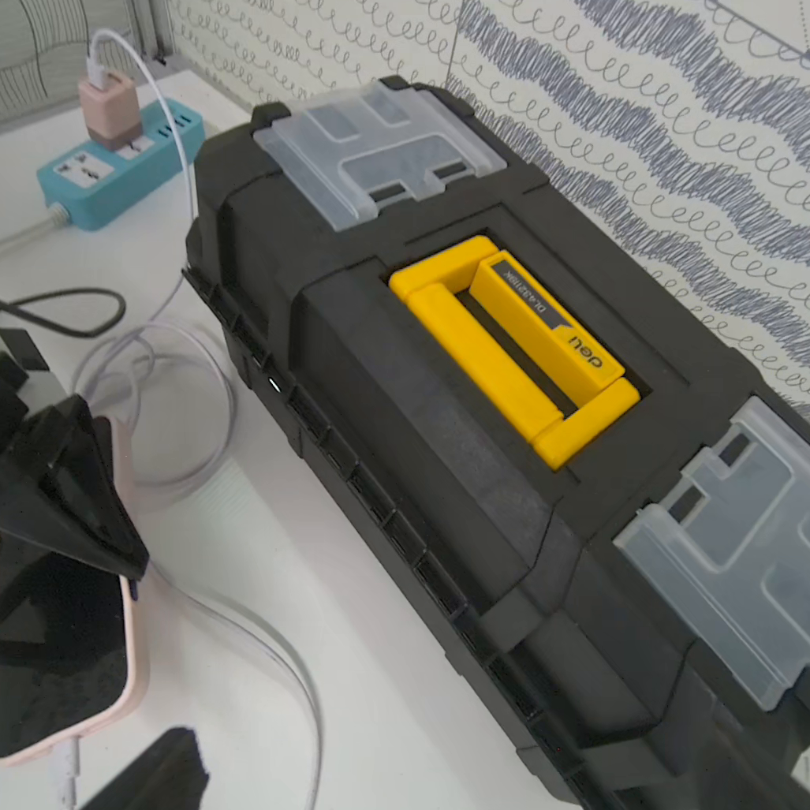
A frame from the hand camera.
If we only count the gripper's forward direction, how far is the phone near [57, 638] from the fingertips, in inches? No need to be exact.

Looks like 5 inches.

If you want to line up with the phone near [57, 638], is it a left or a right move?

Left.

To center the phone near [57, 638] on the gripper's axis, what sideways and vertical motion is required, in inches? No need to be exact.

It's 7 inches left and 4 inches down in the gripper's frame.

